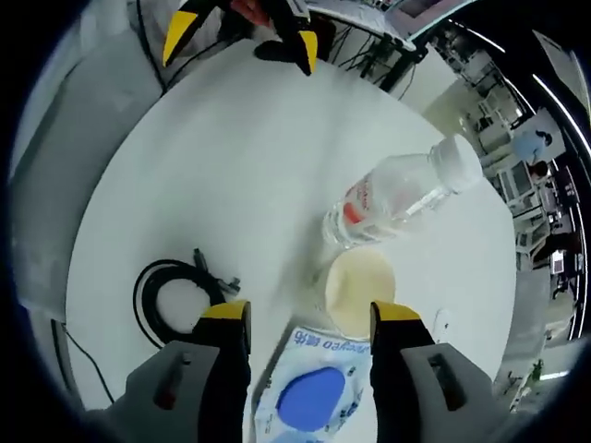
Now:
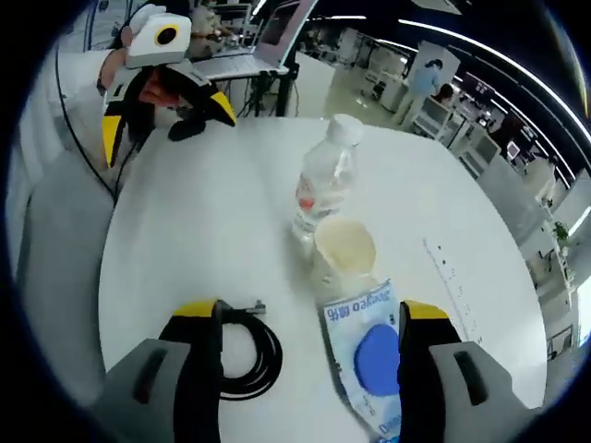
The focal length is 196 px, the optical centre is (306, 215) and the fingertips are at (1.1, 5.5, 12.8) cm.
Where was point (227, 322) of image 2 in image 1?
[186, 278]
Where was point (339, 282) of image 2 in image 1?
[327, 317]
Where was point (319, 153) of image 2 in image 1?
[405, 165]
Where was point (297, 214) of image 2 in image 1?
[336, 213]
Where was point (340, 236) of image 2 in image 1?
[362, 276]
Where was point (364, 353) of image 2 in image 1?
[302, 384]
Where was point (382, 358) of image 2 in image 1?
[316, 397]
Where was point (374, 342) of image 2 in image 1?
[319, 381]
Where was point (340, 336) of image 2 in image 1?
[291, 359]
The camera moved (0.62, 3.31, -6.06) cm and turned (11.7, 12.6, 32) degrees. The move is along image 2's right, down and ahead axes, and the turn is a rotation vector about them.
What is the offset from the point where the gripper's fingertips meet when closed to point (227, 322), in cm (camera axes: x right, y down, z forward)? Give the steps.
In image 1: (186, 278)
Lens distortion: significant, but it mostly cancels in the depth
Corrected for the turn = (186, 278) rotated by (-11.7, -12.6, -32) degrees = (181, 429)
Disparity in y = 429 - 322 = 107 px
Pixels from centre = 429 - 215 = 214 px
Depth = (focal length × move down - pixels from centre × move ahead) / disparity = (196 × 3.31 - 214 × (-6.06)) / 107 = (648.76 - (-1296.84)) / 107 = 1945.6 / 107 = 18.2 cm
Right of the camera ≈ -8.8 cm
Down from the camera ≈ 12.0 cm
From the fingertips = (right, down, depth) - fingertips = (-8.8, 12.0, 18.2) - (1.1, 5.5, 12.8) = (-9.9, 6.5, 5.4) cm
Would closing now pinch that exact spot? no
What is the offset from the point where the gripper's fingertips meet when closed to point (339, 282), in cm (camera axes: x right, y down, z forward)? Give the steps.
In image 1: (327, 317)
Lens distortion: small
Corrected for the turn = (327, 317) rotated by (-11.7, -12.6, -32) degrees = (353, 349)
Disparity in y = 349 - 282 = 67 px
Pixels from centre = 349 - 215 = 134 px
Depth = (focal length × move down - pixels from centre × move ahead) / disparity = (196 × 3.31 - 134 × (-6.06)) / 67 = (648.76 - (-812.04)) / 67 = 1460.8 / 67 = 21.8 cm
Right of the camera ≈ 3.9 cm
Down from the camera ≈ 8.0 cm
From the fingertips = (right, down, depth) - fingertips = (3.9, 8.0, 21.8) - (1.1, 5.5, 12.8) = (2.8, 2.5, 9.0) cm
Would closing now pinch that exact spot? no
